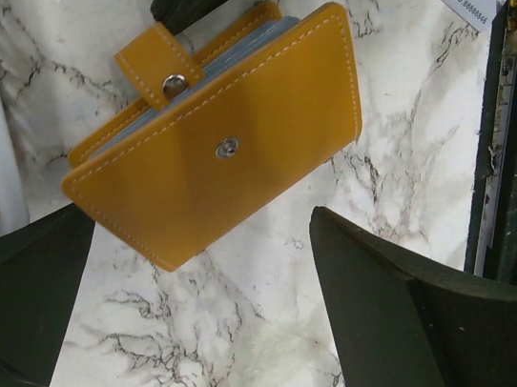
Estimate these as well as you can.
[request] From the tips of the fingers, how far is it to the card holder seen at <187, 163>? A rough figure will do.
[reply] From the end effector fingertips to the card holder seen at <187, 163> it is 3 cm.
